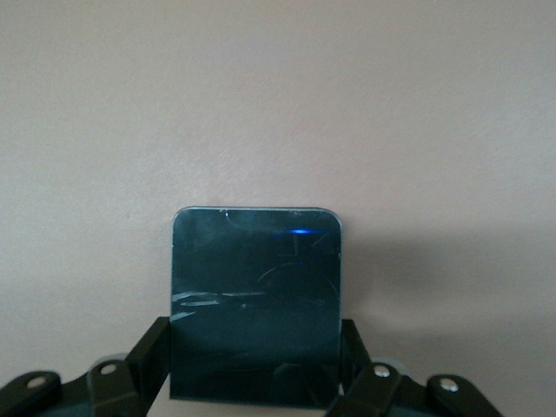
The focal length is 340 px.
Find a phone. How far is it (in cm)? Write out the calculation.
Position in the image: (255, 321)
Opposite edges: (171, 305), (339, 308)
Span in the image = √((339 − 171)² + (308 − 305)²) = 168 px
True span ≈ 7.3 cm
Depth = focal length × true span ÷ span in the image = 340 × 7.3 ÷ 168 = 14.8 cm
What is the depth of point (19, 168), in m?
0.186
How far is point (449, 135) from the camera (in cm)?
16.5
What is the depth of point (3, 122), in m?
0.188
